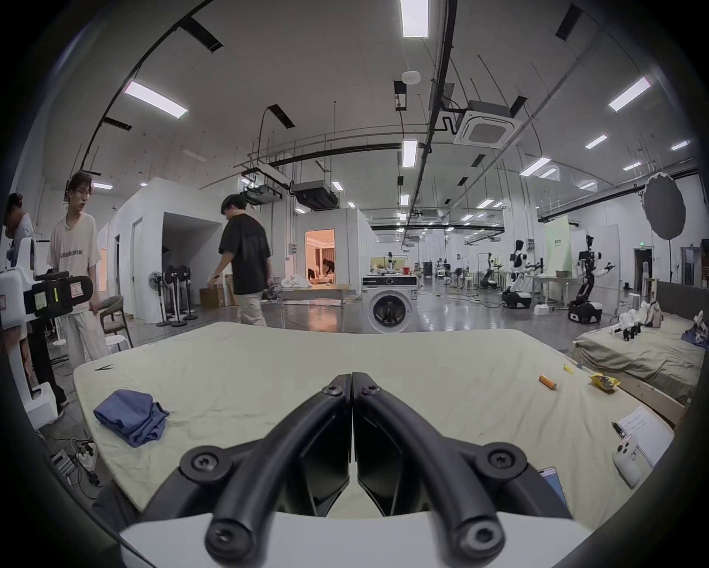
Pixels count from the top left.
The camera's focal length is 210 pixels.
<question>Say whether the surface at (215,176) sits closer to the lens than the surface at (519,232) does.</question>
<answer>No</answer>
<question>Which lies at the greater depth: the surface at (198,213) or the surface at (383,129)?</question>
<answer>The surface at (383,129)</answer>
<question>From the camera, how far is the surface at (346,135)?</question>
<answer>5.57 meters</answer>
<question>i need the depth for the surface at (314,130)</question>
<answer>5.35 meters</answer>
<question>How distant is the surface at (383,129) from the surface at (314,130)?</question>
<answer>2.17 meters</answer>
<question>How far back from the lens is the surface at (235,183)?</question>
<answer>6.93 meters</answer>
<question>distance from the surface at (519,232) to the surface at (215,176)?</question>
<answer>11.80 meters</answer>
